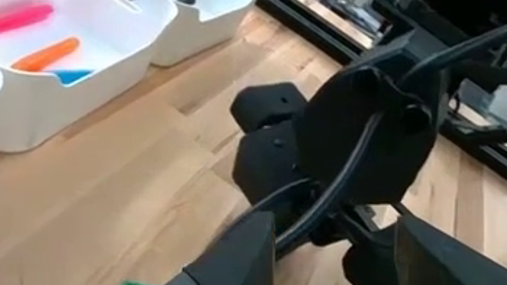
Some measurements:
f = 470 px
**Question:** Range to the pink marker located at (29, 15)?
**Answer:** 43.1 centimetres

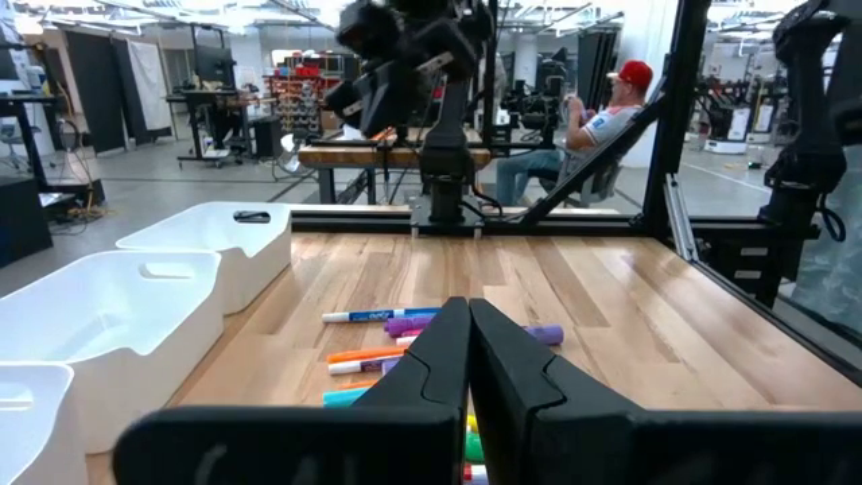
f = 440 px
**Question:** Range to the purple marker located at (396, 325)?
**Answer:** 45.6 centimetres

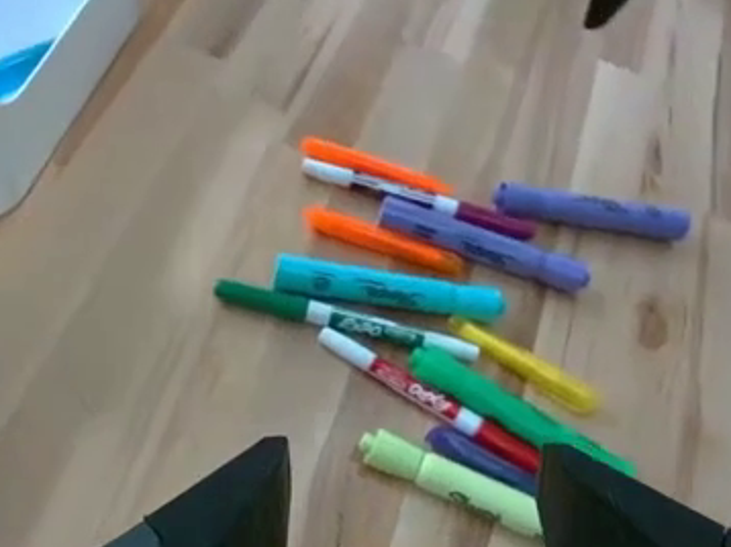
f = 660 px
**Question:** Range to the red marker located at (393, 376)?
**Answer:** 32.6 centimetres

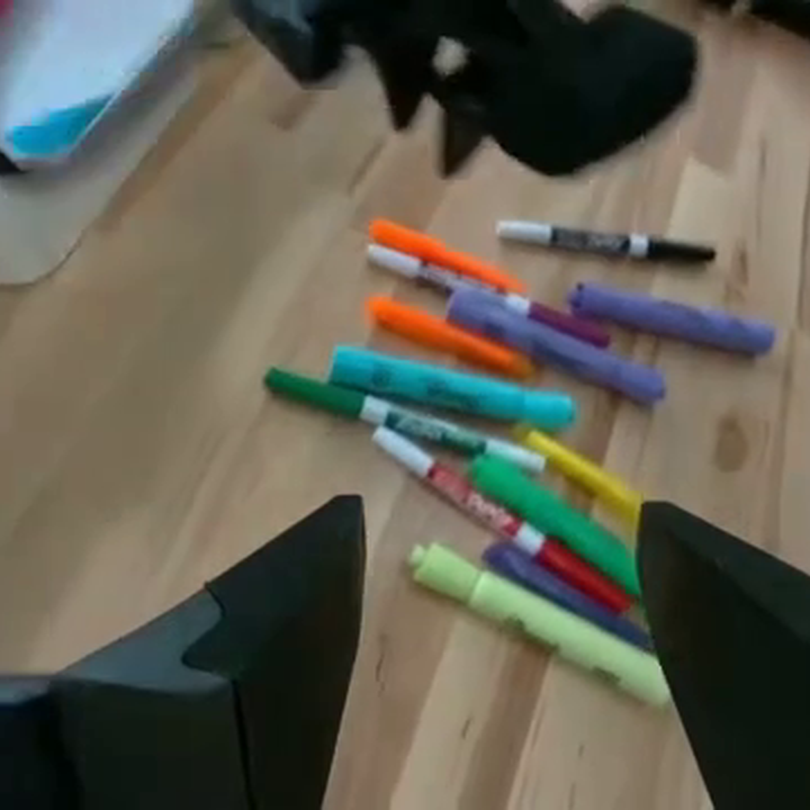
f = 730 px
**Question:** Range to the red marker located at (448, 482)?
**Answer:** 33.2 centimetres

